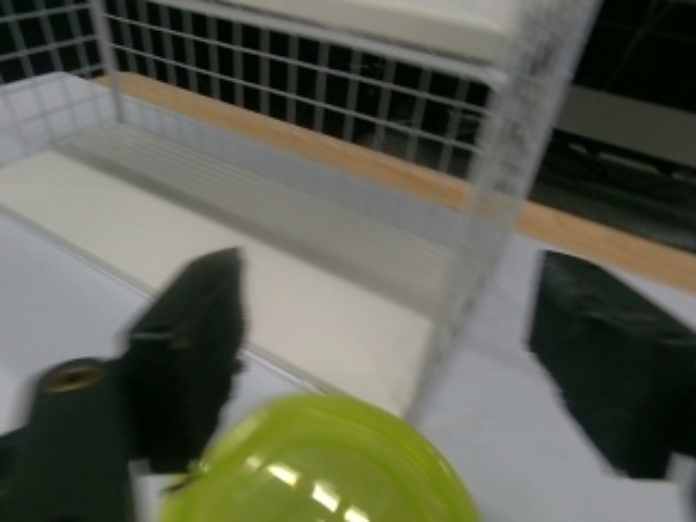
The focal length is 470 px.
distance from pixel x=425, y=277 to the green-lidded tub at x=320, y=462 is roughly 17 centimeters
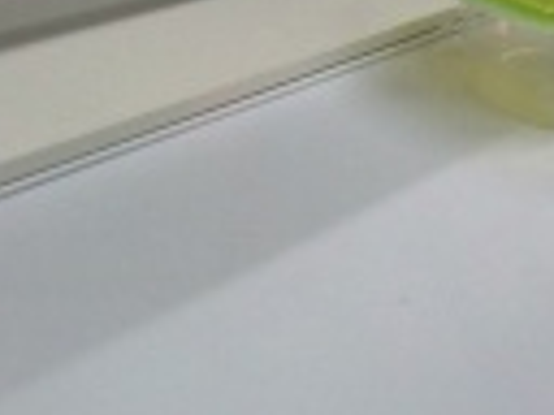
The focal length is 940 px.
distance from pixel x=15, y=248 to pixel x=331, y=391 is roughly 12 centimeters
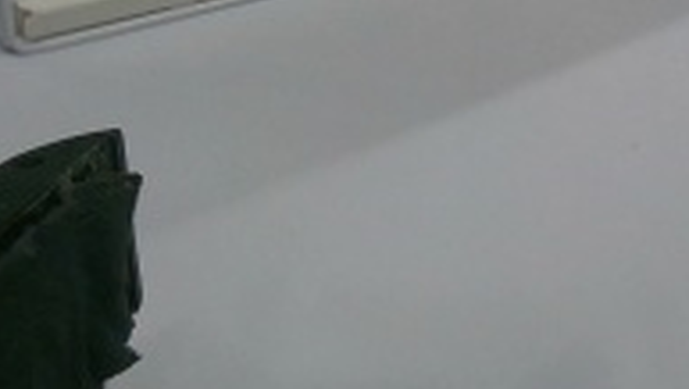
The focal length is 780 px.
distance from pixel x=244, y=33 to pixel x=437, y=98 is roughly 7 centimeters
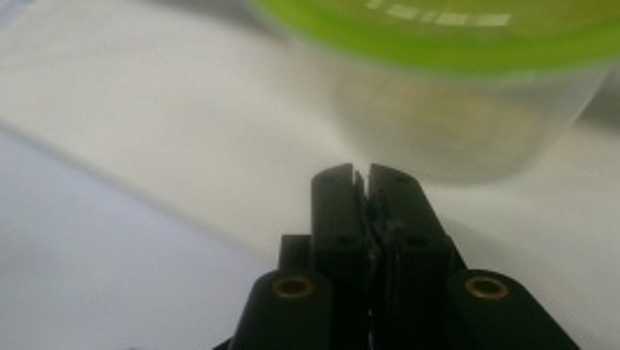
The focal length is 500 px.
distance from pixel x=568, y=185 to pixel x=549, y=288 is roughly 3 centimeters
